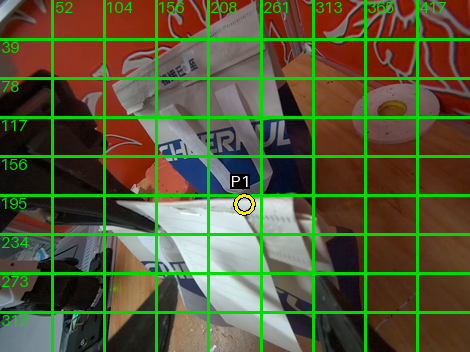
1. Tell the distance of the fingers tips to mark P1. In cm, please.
4.3
